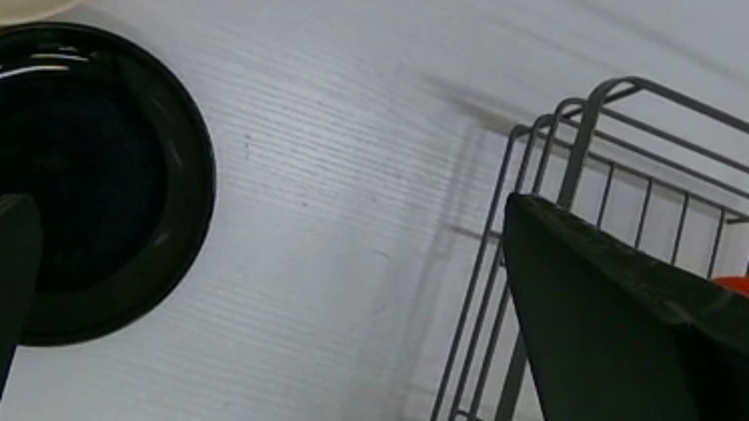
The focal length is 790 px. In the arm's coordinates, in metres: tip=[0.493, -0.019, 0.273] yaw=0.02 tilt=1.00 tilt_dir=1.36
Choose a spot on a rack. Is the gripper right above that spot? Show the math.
Rack: pixel (687, 183)
Where the gripper would land: (116, 191)
Error right in the image ≈ 0.362 m
Error up in the image ≈ 0.000 m
Image right, in the arm's axes = (cos(yaw), sin(yaw)) = (cos(0.02), sin(0.02)) = (1.000, 0.020)
Image up, in the arm's axes = (-sin(yaw), cos(yaw)) = (-0.020, 1.000)
Move = error right × image right + error up × image up = 0.362 × (1.000, 0.020) + 0.000 × (-0.020, 1.000) = (0.362, 0.007) m
Goal = tip + move = (0.493, -0.019) + (0.362, 0.007) = (0.855, -0.012) m
Length of the move = √(0.362² + 0.007²) = 0.362 m
Lined up (within 0.02 m)? 0.362 ≥ 0.02, so no
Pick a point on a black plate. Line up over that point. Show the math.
Black plate: pixel (57, 113)
Where the gripper would land: (116, 191)
Error right in the image ≈ -0.028 m
Error up in the image ≈ 0.037 m
Image right, in the arm's axes = (cos(yaw), sin(yaw)) = (cos(0.02), sin(0.02)) = (1.000, 0.020)
Image up, in the arm's axes = (-sin(yaw), cos(yaw)) = (-0.020, 1.000)
Move = error right × image right + error up × image up = -0.028 × (1.000, 0.020) + 0.037 × (-0.020, 1.000) = (-0.029, 0.036) m
Goal = tip + move = (0.493, -0.019) + (-0.029, 0.036) = (0.464, 0.017) m
Length of the move = √((-0.029)² + 0.036²) = 0.046 m
Lined up to begin with (within 0.02 m)? 0.046 ≥ 0.02, so no
